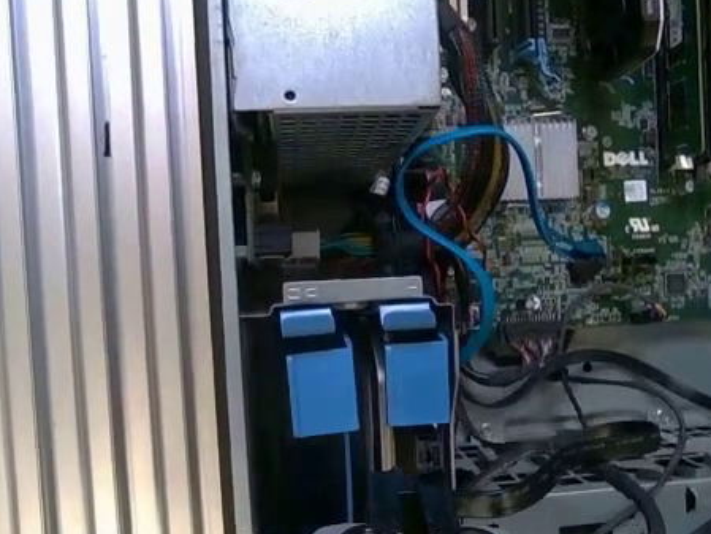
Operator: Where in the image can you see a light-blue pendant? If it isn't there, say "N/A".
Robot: N/A
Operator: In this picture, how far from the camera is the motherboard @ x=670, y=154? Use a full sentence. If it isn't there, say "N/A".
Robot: The range from the camera to the motherboard @ x=670, y=154 is 13.5 inches.
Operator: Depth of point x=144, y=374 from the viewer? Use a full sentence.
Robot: The range from the camera to point x=144, y=374 is 12.9 inches.
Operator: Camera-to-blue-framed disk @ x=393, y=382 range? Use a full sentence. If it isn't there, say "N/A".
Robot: From where the picture was taken, the blue-framed disk @ x=393, y=382 is about 7.6 inches away.
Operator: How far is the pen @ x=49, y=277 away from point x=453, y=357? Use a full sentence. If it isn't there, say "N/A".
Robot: N/A
